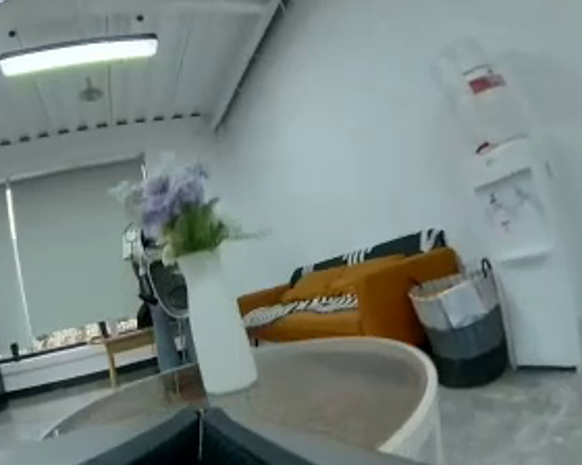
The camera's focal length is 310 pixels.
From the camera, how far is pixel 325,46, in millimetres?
Close to 2130 mm.

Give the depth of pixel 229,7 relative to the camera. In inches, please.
Depth: 83.6 in.

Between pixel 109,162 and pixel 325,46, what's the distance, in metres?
Roughly 2.700 m in a straight line.

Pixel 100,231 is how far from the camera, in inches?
About 121.9 in from the camera.

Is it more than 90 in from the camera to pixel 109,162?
Yes.

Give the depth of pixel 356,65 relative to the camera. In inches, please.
It's roughly 77.3 in from the lens.

